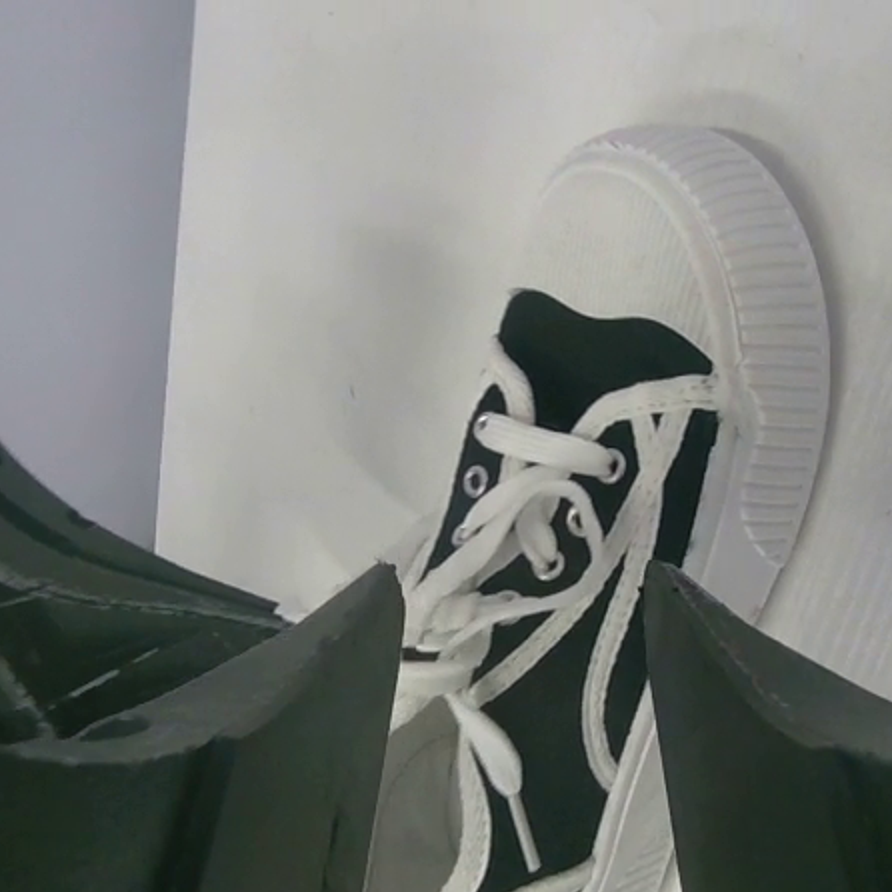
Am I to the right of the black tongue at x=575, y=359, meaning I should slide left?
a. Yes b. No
b

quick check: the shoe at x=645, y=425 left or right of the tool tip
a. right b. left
a

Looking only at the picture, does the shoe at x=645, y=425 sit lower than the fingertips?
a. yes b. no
b

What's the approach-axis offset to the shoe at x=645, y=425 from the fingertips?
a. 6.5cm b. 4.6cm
b

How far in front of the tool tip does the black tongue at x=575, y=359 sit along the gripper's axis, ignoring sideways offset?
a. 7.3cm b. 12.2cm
a

